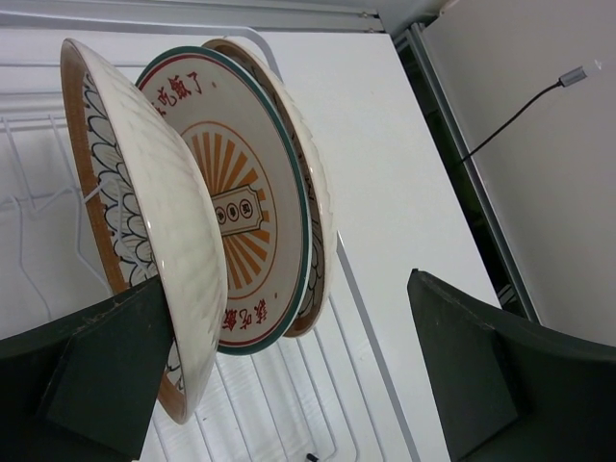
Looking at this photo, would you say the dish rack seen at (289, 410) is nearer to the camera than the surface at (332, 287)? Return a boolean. True
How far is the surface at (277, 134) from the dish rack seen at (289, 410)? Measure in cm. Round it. 29
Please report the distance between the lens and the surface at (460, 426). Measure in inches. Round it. 4
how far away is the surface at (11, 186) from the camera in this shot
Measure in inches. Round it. 11
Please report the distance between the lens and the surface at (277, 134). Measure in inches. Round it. 7
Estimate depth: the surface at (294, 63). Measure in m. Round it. 0.48
